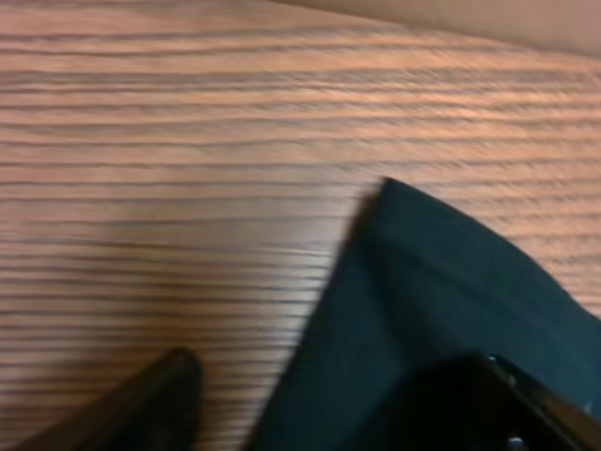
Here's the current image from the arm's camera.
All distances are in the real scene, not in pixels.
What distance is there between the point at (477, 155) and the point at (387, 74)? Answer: 42 millimeters.
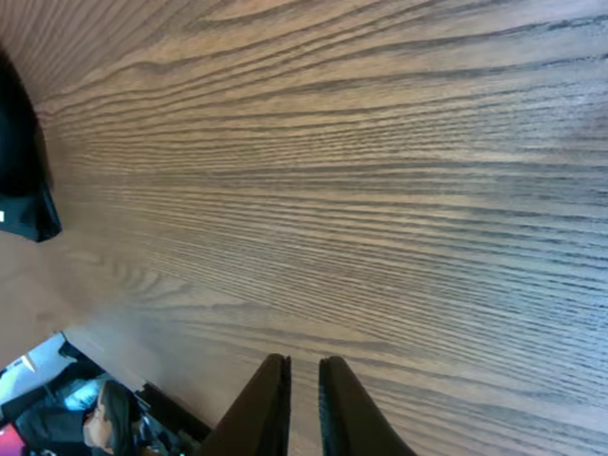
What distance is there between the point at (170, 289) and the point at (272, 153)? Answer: 206 millimeters.
